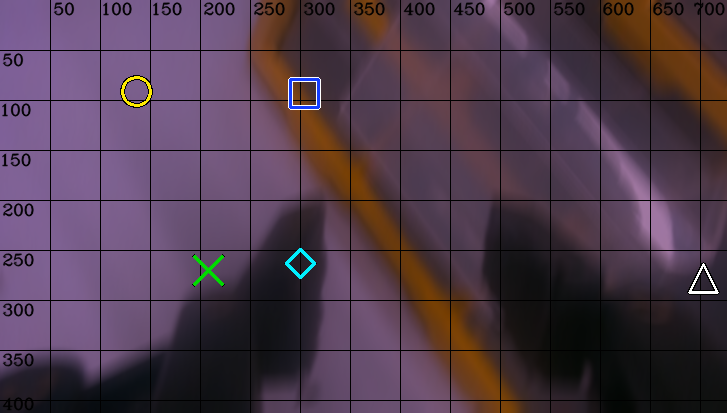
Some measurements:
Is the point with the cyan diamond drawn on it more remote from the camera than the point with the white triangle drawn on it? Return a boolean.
false

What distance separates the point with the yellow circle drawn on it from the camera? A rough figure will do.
That's 277 millimeters.

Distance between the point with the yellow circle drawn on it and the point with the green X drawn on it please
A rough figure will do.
About 136 millimeters apart.

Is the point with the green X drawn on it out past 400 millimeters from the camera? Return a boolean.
false

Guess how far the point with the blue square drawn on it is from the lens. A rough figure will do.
317 millimeters from the camera.

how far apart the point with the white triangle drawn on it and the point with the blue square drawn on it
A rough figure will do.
The distance is about 268 millimeters.

